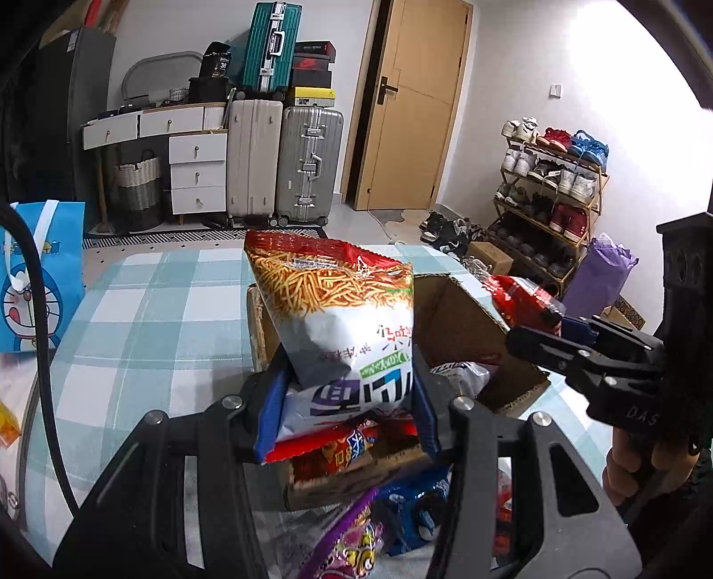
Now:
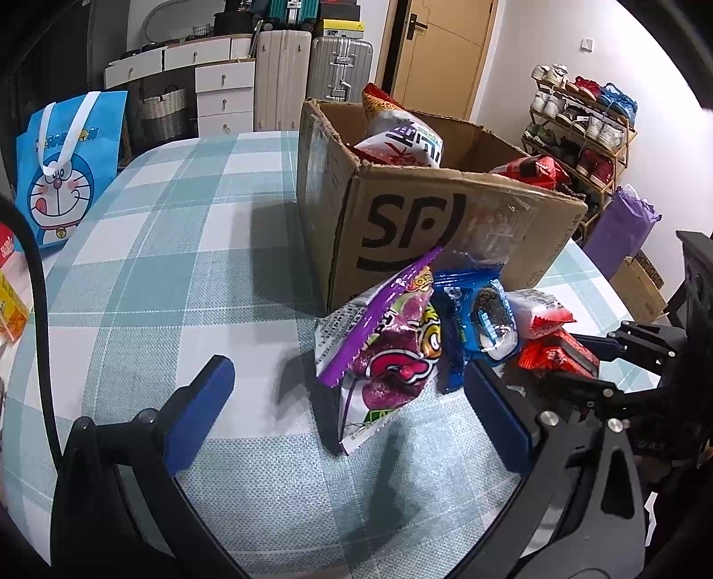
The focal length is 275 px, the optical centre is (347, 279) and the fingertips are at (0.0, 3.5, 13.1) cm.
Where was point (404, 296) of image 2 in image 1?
[345, 533]
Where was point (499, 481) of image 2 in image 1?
out of view
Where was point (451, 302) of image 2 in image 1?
[395, 505]
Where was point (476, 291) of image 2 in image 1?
[418, 498]
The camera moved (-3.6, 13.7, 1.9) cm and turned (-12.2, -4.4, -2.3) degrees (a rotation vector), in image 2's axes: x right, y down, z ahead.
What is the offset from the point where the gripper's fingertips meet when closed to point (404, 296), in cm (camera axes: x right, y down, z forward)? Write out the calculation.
Match in image 1: (345, 533)
Lens distortion: too large to triangulate
Estimated depth ~ 16.2 cm
Right of the camera = (x - centre x) * depth / focal length = (404 - 347) * 16.2 / 275 = 3.4 cm
Down from the camera = (y - centre y) * depth / focal length = (296 - 279) * 16.2 / 275 = 1.0 cm
From the fingertips = (right, down, depth) - fingertips = (3.4, 1.0, 16.2) - (0.0, 3.5, 13.1) = (3.4, -2.5, 3.1) cm
Is that point where the fingertips would close? no
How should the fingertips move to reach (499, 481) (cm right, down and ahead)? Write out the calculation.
Match in image 1: out of view, so can't triangulate
Estimated depth ~ 13.6 cm
Right of the camera ~ 11.2 cm
Down from the camera ~ 14.9 cm
From the fingertips = (right, down, depth) - fingertips = (11.2, 14.9, 13.6) - (0.0, 3.5, 13.1) = (11.2, 11.4, 0.5) cm
Is that point where the fingertips would close? no
